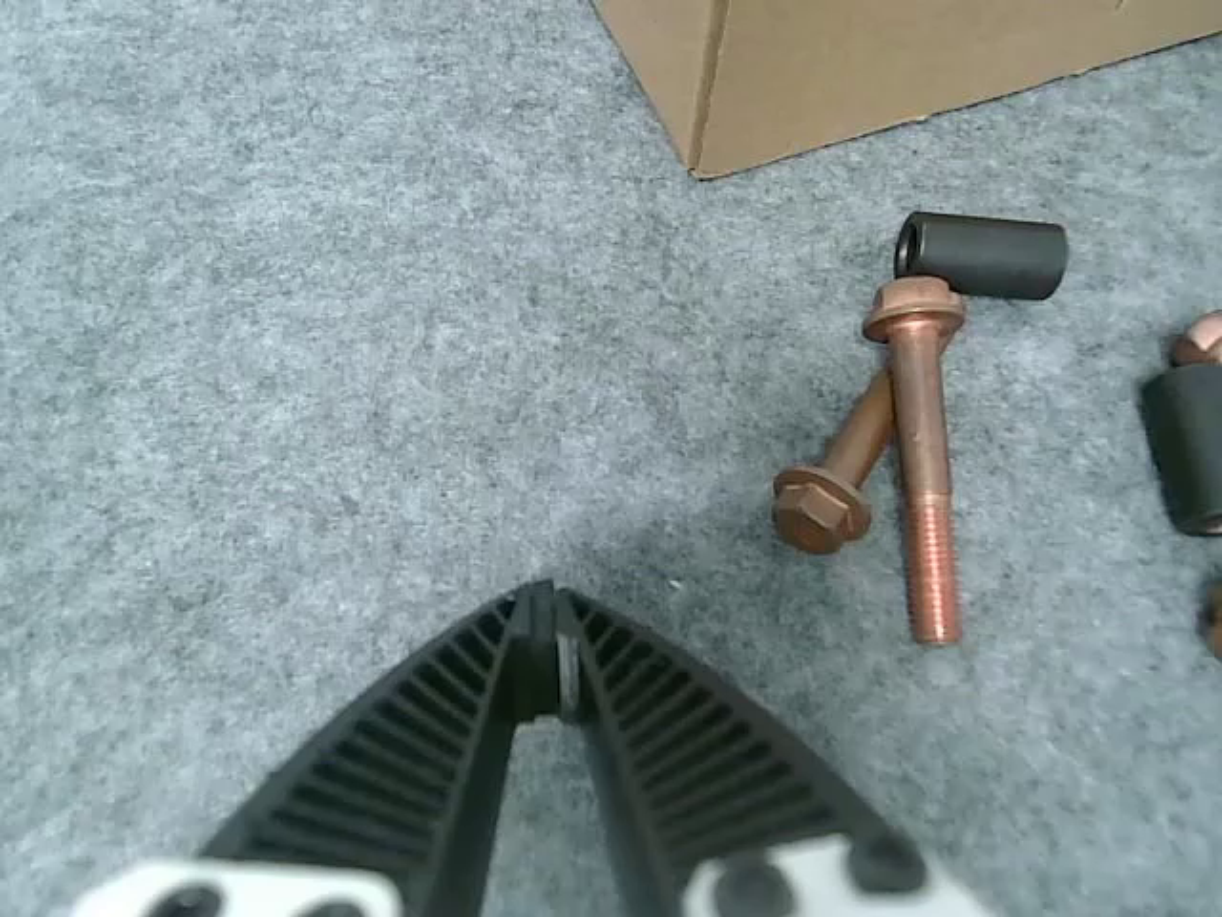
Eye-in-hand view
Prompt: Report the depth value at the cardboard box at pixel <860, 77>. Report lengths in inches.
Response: 7.8 in

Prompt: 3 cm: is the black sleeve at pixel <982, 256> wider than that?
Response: No

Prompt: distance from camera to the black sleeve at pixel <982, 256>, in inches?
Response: 7.8 in

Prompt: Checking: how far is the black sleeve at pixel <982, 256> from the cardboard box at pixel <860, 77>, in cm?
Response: 5.0 cm

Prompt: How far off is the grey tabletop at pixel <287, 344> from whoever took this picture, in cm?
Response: 19.6 cm

